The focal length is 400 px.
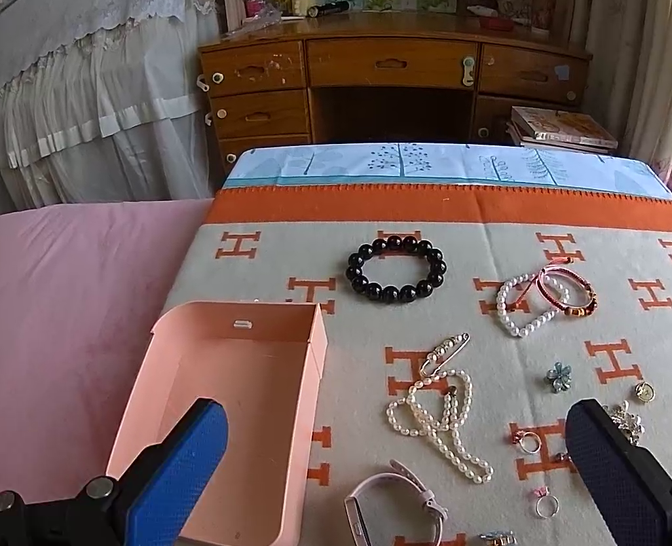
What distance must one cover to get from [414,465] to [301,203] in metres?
0.328

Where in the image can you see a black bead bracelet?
(396,268)

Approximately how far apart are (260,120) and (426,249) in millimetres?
1029

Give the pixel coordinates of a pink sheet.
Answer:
(2, 337)

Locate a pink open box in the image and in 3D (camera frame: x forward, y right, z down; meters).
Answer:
(238, 422), at (0.282, -0.076, 0.110)

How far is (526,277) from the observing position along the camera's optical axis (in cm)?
35.3

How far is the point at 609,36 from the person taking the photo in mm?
805

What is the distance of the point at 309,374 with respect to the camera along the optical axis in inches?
10.65

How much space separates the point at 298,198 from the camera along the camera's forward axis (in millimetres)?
490

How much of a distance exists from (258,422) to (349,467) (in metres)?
0.075

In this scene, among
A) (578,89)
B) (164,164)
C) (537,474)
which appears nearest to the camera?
(537,474)

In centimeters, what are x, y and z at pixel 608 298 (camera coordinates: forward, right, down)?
(32.8, 26.3, 2.3)

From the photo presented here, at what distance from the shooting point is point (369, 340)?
327 millimetres

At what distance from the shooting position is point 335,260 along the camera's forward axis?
0.401 m

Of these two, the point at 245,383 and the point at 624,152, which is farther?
the point at 624,152

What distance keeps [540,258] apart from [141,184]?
4.459ft

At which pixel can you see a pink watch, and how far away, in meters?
(392,514), 0.224 meters

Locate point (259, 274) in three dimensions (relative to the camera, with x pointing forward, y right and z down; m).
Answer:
(0.398, -0.077, 0.001)

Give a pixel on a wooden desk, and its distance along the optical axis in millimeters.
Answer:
[388, 69], 1056 millimeters

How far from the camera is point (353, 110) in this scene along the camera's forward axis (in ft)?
4.479

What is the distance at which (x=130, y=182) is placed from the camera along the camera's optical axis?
1.325 m

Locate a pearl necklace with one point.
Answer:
(444, 422)

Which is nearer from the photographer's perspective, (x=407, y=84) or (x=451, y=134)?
(x=407, y=84)
